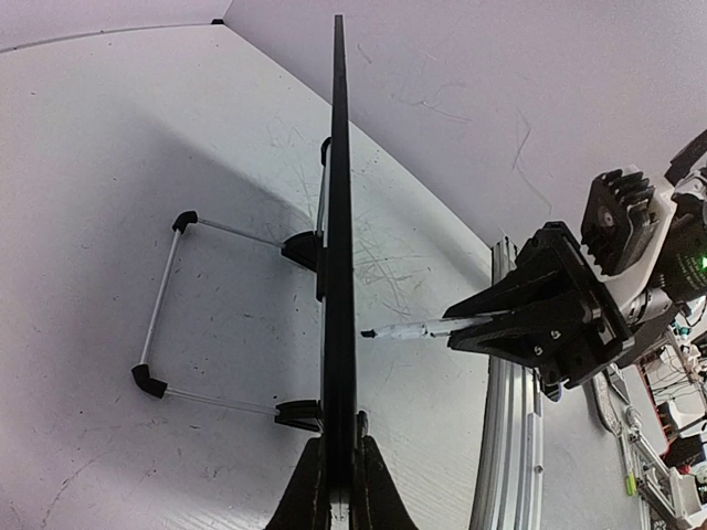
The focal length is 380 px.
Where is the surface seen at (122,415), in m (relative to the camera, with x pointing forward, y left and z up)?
(0.188, 0.135, -0.096)

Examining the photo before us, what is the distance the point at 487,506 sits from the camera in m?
0.295

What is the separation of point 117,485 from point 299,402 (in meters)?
0.142

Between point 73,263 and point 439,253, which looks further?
point 439,253

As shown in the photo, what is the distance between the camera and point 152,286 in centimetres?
25.4

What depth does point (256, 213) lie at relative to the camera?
369mm

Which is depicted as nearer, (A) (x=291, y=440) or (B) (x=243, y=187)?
(A) (x=291, y=440)

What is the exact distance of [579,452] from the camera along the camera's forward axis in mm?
462

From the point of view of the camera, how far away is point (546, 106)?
56.4 centimetres

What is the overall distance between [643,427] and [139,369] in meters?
1.236

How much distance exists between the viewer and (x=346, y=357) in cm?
7.9

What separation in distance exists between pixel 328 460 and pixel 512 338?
0.172 m

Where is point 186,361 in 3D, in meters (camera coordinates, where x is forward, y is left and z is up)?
(0.237, 0.109, -0.071)

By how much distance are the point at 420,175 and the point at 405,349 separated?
1.393ft

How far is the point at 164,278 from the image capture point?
0.262 m

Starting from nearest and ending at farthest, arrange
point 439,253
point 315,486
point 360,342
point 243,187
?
point 315,486 → point 360,342 → point 243,187 → point 439,253

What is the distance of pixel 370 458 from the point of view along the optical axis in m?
0.077
